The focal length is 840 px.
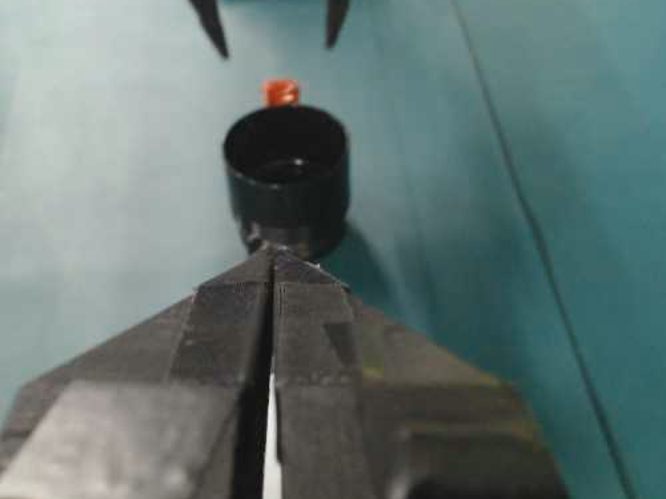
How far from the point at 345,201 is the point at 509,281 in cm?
10.5

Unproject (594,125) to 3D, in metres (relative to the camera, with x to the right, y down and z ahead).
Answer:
(0.179, -0.085, 0.576)

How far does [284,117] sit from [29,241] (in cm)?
17.7

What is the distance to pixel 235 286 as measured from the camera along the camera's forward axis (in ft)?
0.32

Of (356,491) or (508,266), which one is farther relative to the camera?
(508,266)

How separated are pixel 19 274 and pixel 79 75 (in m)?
0.21

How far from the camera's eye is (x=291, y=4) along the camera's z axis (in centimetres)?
70.4

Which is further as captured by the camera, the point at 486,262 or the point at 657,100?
the point at 657,100

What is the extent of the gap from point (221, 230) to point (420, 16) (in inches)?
11.10

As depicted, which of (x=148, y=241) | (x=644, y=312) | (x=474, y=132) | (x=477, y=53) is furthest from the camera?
(x=477, y=53)

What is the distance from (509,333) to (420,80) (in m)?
0.24

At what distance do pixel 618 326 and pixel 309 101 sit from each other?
274 mm

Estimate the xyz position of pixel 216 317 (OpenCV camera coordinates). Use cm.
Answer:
(-1.2, 0.7, 8.8)

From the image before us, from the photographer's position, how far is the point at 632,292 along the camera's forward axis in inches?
18.49

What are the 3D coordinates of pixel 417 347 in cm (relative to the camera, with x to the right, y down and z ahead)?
(0.8, 0.9, 8.0)

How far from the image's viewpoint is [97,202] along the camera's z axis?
1.764 ft

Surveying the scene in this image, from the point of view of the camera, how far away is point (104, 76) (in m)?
0.64

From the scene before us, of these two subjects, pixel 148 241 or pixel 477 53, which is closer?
pixel 148 241

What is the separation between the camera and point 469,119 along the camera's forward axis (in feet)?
1.92

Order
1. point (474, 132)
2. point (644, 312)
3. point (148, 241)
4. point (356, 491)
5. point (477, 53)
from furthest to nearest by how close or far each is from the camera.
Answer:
point (477, 53), point (474, 132), point (148, 241), point (644, 312), point (356, 491)

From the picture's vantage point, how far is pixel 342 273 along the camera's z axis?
48.7 centimetres

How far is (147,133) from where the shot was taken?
586 mm

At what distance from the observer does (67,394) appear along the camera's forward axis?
0.07 m
